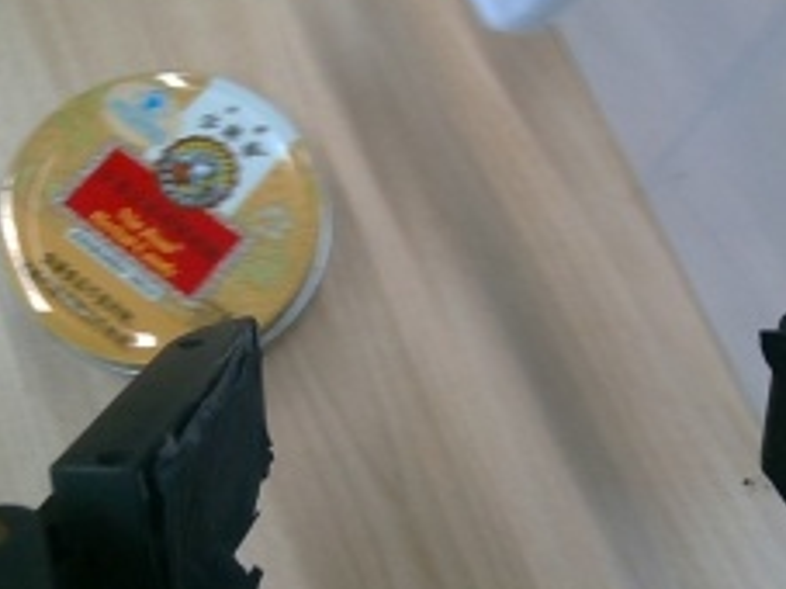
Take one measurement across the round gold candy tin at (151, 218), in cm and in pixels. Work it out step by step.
Actual span ≈ 6.7 cm
Opposite edges: (8, 252), (315, 181)
Span in pixels = √((315 - 8)² + (252 - 181)²) = 315 px
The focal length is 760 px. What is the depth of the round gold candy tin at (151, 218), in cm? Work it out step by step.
Depth = focal length · actual span / span in pixels = 760 · 6.7 / 315 = 16.2 cm
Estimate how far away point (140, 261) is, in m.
0.162
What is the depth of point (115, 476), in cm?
6.4
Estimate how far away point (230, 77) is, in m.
0.201
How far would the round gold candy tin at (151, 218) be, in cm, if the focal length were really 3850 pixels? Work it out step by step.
Depth = focal length · actual span / span in pixels = 3850 · 6.7 / 315 = 81.9 cm
